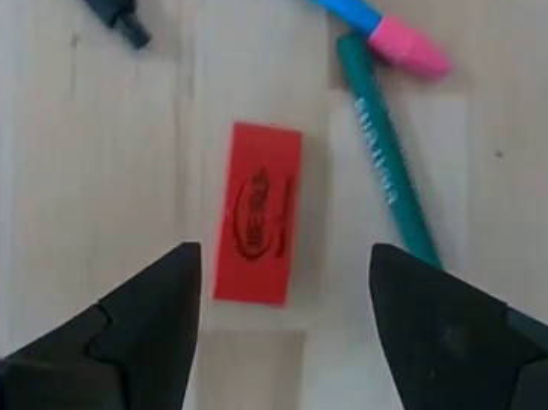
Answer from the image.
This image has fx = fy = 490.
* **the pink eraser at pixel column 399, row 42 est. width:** 0.011 metres
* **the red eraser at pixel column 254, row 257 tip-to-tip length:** 0.049 metres
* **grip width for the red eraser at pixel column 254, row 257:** 0.020 metres
